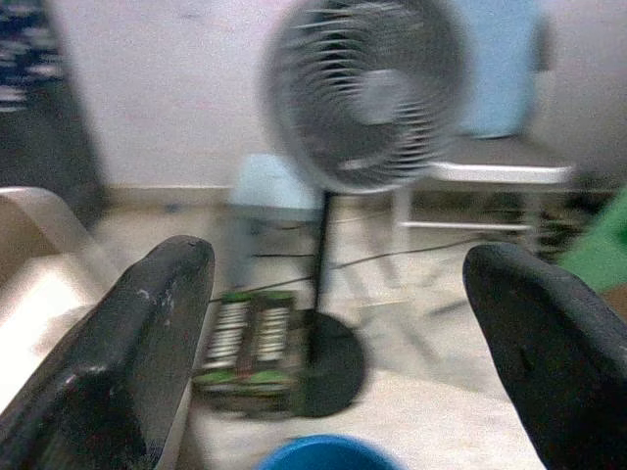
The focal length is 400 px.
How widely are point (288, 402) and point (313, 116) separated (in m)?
0.579

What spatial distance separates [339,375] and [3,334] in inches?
31.73

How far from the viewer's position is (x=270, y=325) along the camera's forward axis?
2.746ft

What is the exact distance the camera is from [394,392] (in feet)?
2.958

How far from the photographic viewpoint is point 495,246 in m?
0.093

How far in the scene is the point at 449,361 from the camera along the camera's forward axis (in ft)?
3.196

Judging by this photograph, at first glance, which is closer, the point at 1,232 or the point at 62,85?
the point at 1,232

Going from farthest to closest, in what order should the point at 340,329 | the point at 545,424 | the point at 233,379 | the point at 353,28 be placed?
the point at 340,329
the point at 233,379
the point at 353,28
the point at 545,424

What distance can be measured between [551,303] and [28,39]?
3.598 feet

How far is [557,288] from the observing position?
0.225ft

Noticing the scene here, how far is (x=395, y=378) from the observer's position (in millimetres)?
926

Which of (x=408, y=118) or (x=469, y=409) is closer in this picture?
(x=408, y=118)

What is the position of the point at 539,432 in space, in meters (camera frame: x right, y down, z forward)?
(0.041, 0.036, 0.073)

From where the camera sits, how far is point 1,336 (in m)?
0.176

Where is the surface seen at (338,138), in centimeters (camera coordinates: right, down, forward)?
(2.7, -12.1, 49.4)

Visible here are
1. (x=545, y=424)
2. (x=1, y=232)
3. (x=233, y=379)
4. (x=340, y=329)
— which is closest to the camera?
(x=545, y=424)

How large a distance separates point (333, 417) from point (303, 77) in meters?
0.699

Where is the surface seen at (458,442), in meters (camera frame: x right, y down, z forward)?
(0.299, 0.434, 0.830)

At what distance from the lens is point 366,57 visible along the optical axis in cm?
45.4

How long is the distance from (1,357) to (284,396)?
66.0 centimetres

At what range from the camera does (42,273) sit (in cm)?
20.4

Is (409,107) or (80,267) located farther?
(409,107)

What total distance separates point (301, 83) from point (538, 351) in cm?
42.7
